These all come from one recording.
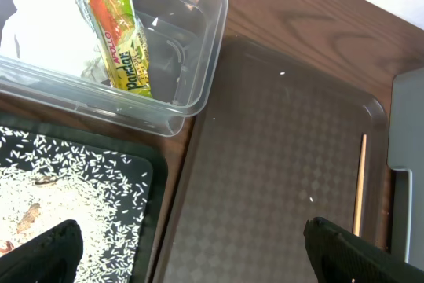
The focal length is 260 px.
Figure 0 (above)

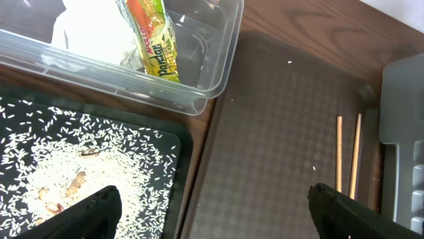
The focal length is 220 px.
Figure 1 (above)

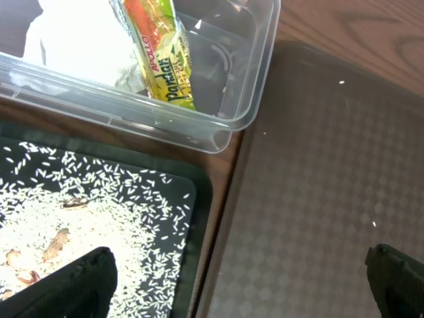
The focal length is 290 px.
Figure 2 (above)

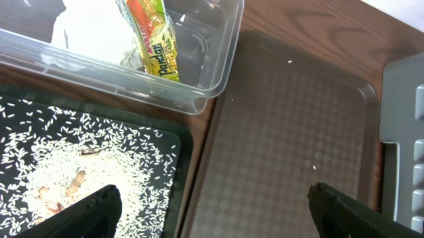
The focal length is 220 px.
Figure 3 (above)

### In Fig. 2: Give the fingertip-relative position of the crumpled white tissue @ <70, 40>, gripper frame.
0.160 metres left, 0.055 metres up and 0.220 metres forward from the fingertips.

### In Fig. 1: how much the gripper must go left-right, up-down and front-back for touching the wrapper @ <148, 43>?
0.082 metres left, 0.039 metres up and 0.215 metres forward in the gripper frame.

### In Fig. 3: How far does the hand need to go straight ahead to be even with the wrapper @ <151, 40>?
About 0.218 metres, forward only.

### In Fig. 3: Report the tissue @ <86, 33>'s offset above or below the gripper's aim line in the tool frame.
Roughly 0.051 metres up.

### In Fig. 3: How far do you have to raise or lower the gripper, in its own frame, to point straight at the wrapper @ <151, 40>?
Offset is 0.043 metres up.

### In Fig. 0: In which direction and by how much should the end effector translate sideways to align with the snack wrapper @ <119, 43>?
Maybe 0.077 metres left.

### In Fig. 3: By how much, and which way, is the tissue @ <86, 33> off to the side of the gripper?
0.161 metres left, more or less.

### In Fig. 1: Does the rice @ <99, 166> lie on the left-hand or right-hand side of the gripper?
Confirmed: left.

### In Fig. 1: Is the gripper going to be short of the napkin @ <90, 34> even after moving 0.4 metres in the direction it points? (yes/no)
No.

